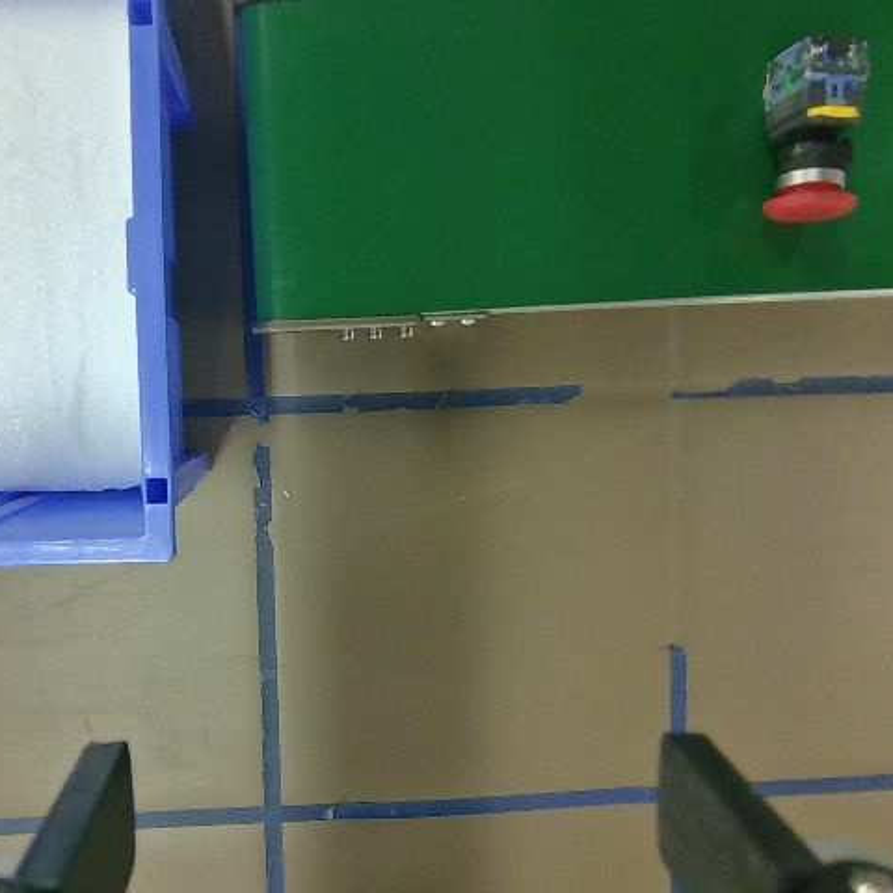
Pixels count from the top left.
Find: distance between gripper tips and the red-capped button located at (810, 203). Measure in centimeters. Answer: ~36.0 centimeters
